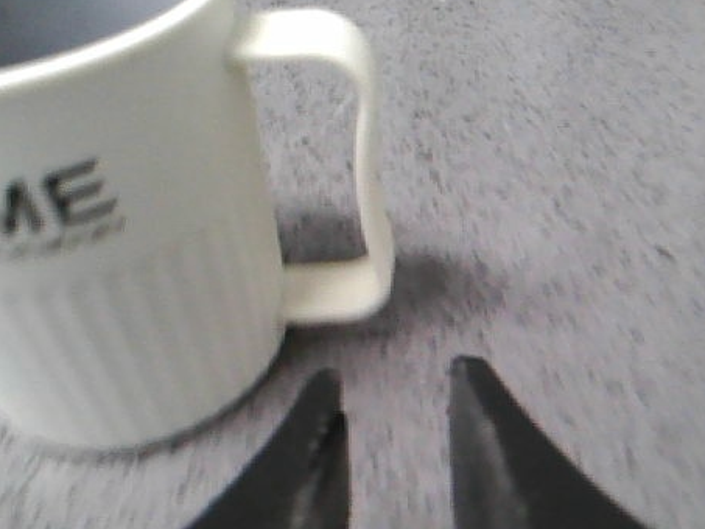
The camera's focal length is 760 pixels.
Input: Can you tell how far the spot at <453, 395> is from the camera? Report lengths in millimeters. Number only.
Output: 102
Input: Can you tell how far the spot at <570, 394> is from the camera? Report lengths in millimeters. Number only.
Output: 177
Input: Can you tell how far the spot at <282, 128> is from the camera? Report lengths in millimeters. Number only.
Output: 279
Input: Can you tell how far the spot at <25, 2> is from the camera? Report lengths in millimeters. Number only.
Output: 160
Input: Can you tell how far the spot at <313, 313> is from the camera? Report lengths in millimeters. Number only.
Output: 187
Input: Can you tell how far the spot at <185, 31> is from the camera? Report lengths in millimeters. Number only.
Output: 121
